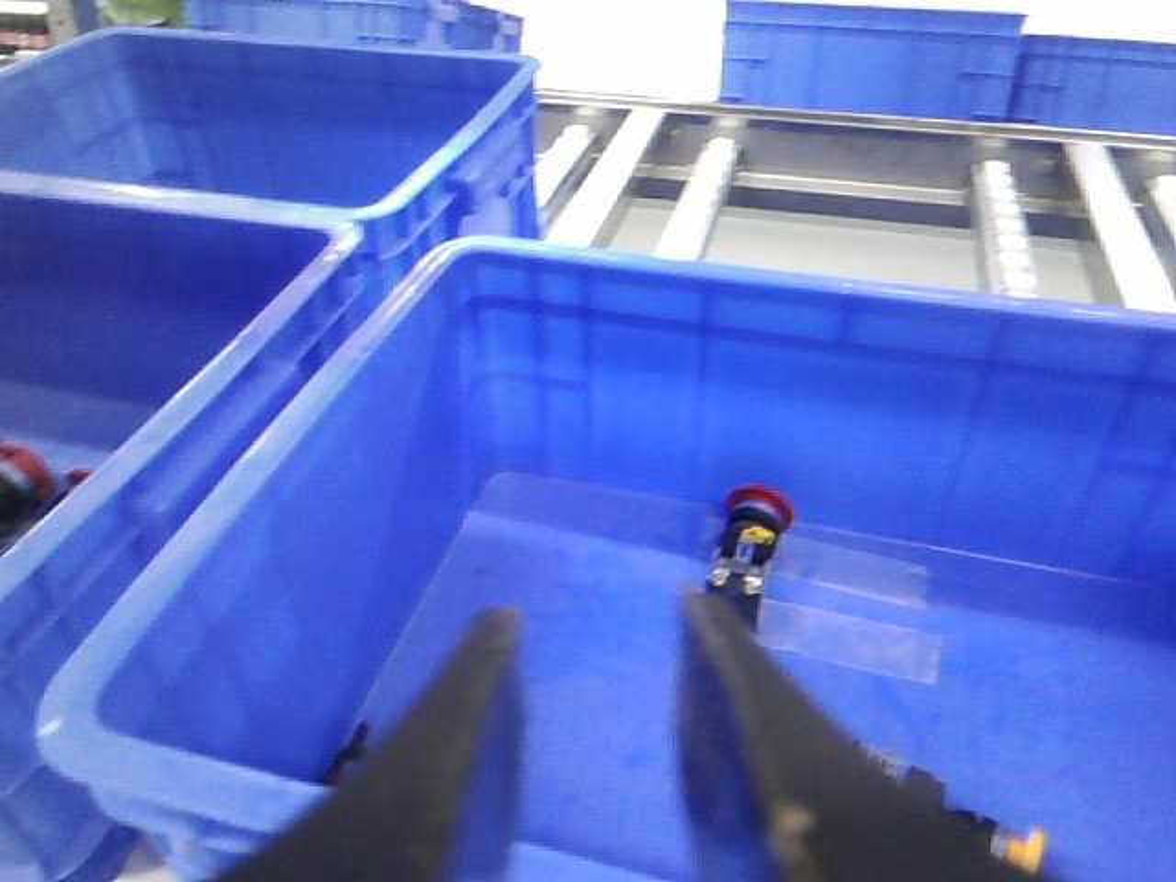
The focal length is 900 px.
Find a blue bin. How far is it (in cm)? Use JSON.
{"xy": [814, 56], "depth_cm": 136.3}
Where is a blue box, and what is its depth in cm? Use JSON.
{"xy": [166, 326], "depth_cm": 58.1}
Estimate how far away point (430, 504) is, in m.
0.489
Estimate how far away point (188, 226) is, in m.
0.528
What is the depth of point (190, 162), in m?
0.893
